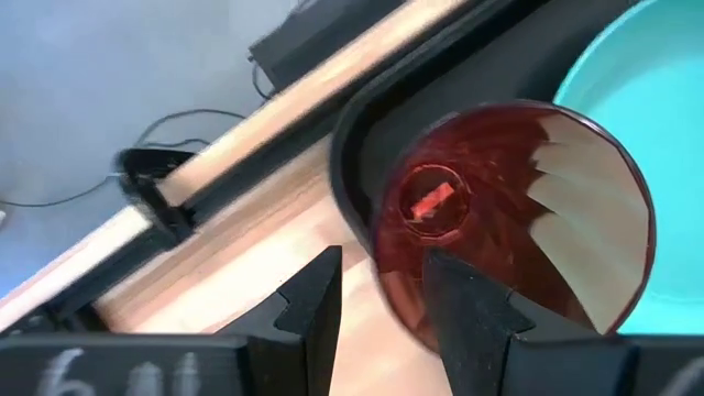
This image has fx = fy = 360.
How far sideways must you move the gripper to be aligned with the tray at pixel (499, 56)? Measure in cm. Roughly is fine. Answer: Just about 10 centimeters right.
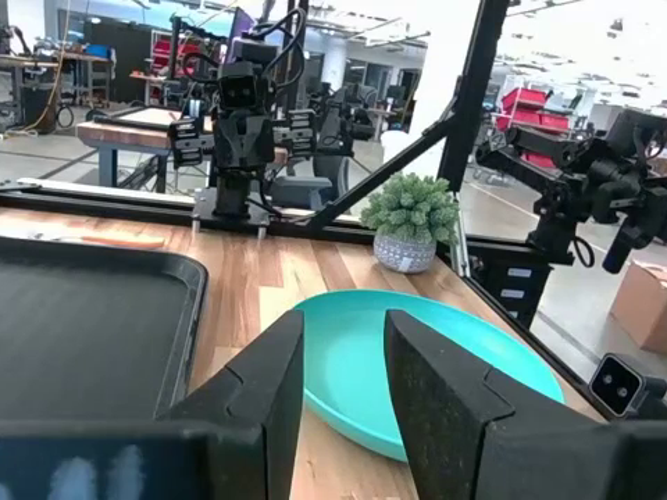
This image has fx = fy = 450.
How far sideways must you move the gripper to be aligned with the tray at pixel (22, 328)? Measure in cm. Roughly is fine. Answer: Just about 27 centimeters left.
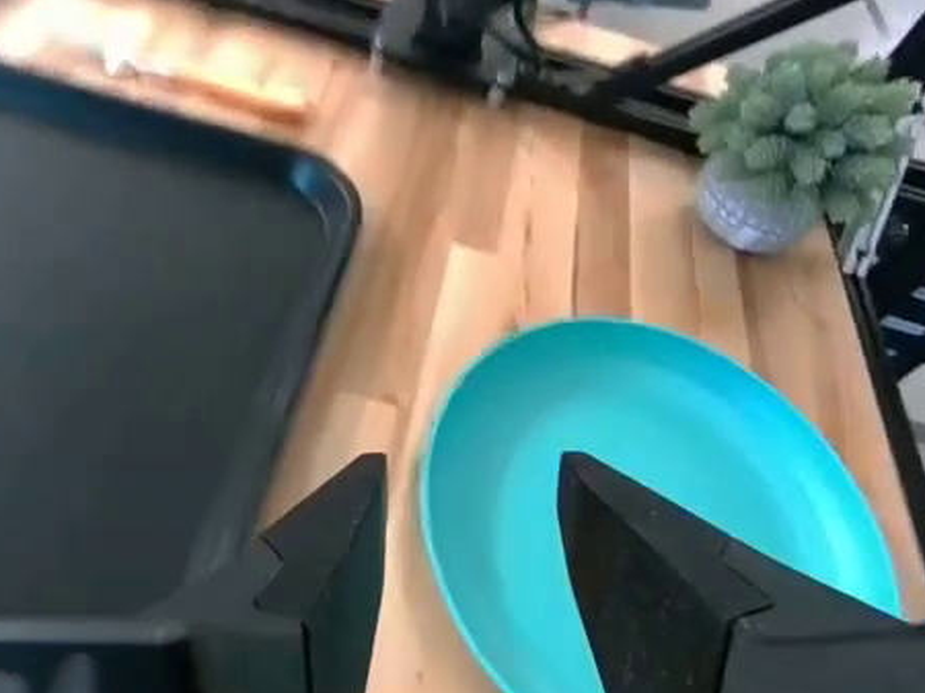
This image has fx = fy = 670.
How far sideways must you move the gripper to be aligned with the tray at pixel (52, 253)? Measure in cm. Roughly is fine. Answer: Just about 23 centimeters left.
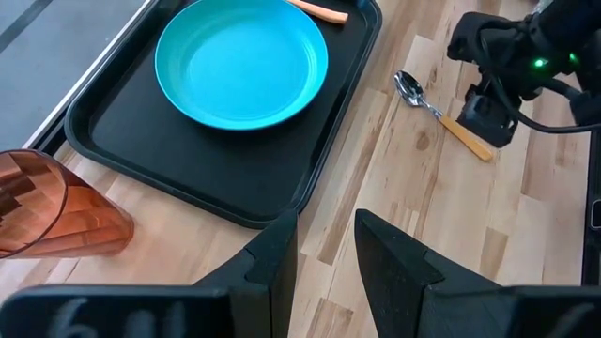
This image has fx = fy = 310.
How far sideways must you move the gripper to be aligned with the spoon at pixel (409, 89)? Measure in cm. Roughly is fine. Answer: Just about 16 centimeters right.
